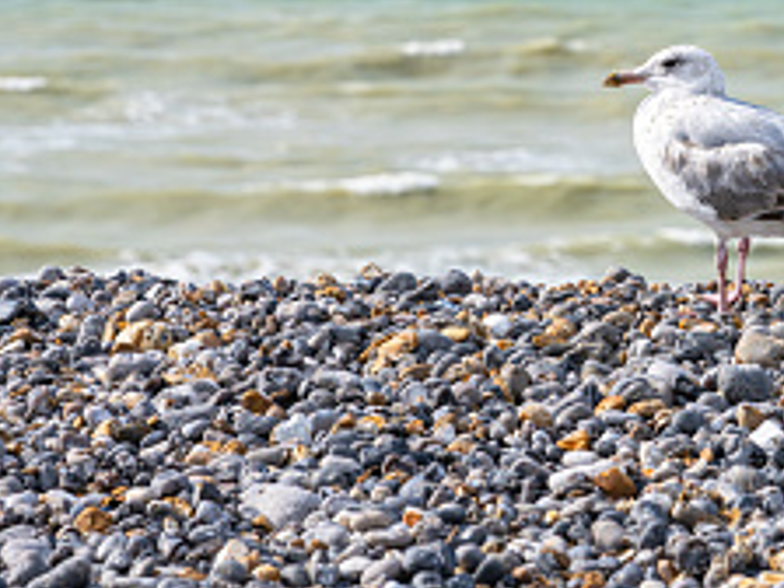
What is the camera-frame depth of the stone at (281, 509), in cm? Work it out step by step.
Edges: (241, 505), (319, 505)
Real size across the line of sight ~ 19.6 cm
Size in the image = 319 - 241 = 78 px
Focal length ~ 1840 px
Depth = focal length * real size / size in the image = 1840 * 19.6 / 78 = 462.4 cm
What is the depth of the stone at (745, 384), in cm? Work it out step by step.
Edges: (716, 383), (775, 383)
Real size across the line of sight ~ 17.0 cm
Size in the image = 775 - 716 = 59 px
Depth = focal length * real size / size in the image = 1840 * 17.0 / 59 = 530.2 cm
